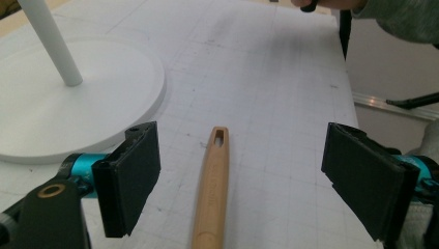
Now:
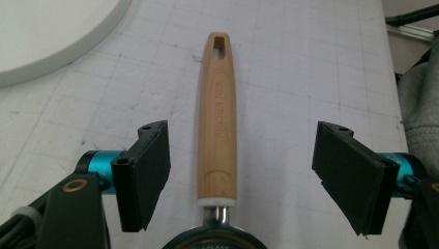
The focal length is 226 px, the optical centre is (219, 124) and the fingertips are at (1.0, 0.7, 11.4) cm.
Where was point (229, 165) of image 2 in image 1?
[216, 229]
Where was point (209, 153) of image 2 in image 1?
[202, 218]
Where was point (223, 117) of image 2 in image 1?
[215, 191]
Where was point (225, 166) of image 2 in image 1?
[213, 229]
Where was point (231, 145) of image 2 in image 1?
[219, 213]
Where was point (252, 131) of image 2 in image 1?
[240, 203]
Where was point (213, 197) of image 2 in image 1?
out of view
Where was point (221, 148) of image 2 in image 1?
[211, 215]
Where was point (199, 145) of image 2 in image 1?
[196, 212]
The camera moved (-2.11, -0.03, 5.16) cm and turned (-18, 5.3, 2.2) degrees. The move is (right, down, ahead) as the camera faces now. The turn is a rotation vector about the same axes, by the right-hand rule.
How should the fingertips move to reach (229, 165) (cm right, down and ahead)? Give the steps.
Match in image 1: (216, 229)
Lens distortion: small
Corrected for the turn = (216, 229) rotated by (18, -5.3, -2.2) degrees = (198, 152)
Shift in x = 198 - 229 = -31 px
Pixels from centre = 198 - 219 = -21 px
Depth = (focal length · move right - pixels from centre · move ahead) / shift = (226 · (-2.11) - (-21) · 5.16) / (-31) = (-476.86 - (-108.36)) / (-31) = -368.5 / (-31) = 11.9 cm
Right of the camera = (x - centre x) · depth / focal length = (229 - 219) · 11.9 / 226 = 0.5 cm
Down from the camera = (y - centre y) · depth / focal length = (165 - 124) · 11.9 / 226 = 2.2 cm
From the fingertips = (right, down, depth) - fingertips = (0.5, 2.2, 11.9) - (1.0, 0.7, 11.4) = (-0.5, 1.5, 0.5) cm
Would the fingertips close on that exact spot? maybe
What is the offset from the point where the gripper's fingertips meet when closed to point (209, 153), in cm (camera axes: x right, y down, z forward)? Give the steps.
Match in image 1: (202, 218)
Lens distortion: small
Corrected for the turn = (202, 218) rotated by (18, -5.3, -2.2) degrees = (185, 144)
Shift in x = 185 - 209 = -24 px
Pixels from centre = 185 - 219 = -34 px
Depth = (focal length · move right - pixels from centre · move ahead) / shift = (226 · (-2.11) - (-34) · 5.16) / (-24) = (-476.86 - (-175.44)) / (-24) = -301.42 / (-24) = 12.6 cm
Right of the camera = (x - centre x) · depth / focal length = (209 - 219) · 12.6 / 226 = -0.6 cm
Down from the camera = (y - centre y) · depth / focal length = (153 - 124) · 12.6 / 226 = 1.6 cm
From the fingertips = (right, down, depth) - fingertips = (-0.6, 1.6, 12.6) - (1.0, 0.7, 11.4) = (-1.6, 0.9, 1.2) cm
Would the fingertips close on that exact spot? maybe
